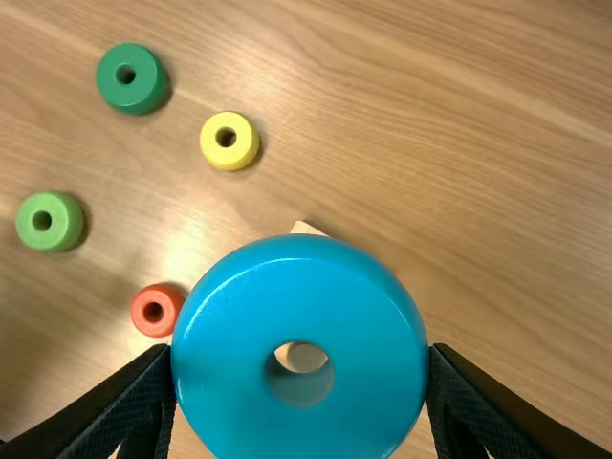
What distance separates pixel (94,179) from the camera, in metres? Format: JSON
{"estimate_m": 0.326}
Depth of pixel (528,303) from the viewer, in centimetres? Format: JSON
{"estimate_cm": 30.3}
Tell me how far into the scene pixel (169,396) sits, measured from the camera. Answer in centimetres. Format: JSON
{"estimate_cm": 9.0}
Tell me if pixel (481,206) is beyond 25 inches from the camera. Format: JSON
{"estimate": false}
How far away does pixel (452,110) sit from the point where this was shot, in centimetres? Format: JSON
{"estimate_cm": 30.9}
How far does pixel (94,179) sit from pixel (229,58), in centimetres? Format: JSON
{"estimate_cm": 15.9}
